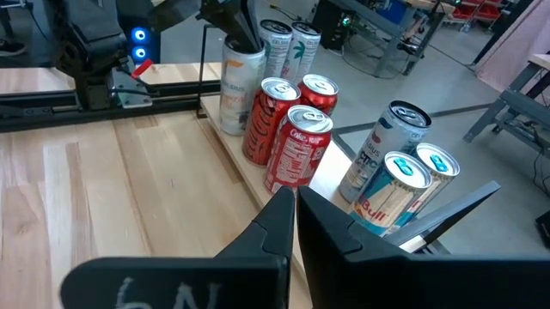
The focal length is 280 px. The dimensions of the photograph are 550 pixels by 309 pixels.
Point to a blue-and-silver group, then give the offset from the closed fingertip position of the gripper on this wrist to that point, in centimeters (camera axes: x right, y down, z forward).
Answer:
(404, 185), offset (12.0, 1.5, 16.7)

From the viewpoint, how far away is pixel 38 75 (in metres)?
0.528

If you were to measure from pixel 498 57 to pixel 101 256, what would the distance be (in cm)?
471.7

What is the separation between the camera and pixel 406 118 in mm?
330

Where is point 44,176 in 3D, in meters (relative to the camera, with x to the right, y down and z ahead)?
(-0.314, 0.034, 0.381)

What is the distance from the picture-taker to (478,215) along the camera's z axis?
1806 millimetres

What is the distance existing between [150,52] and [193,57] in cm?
61.6

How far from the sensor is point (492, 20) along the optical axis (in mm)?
5346

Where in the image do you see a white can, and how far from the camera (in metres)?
(232, 86), 0.410 metres

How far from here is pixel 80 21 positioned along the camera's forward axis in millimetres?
376

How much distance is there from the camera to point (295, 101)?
362 mm

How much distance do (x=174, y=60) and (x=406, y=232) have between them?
243.1cm

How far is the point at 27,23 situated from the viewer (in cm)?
206.0

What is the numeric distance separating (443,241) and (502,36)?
3411mm

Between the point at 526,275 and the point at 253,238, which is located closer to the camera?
the point at 526,275

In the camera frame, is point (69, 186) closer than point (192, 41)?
Yes

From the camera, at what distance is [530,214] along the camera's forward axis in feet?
6.363

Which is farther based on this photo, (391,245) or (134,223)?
(134,223)

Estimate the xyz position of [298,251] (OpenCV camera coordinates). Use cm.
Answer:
(3.2, 12.3, 34.6)
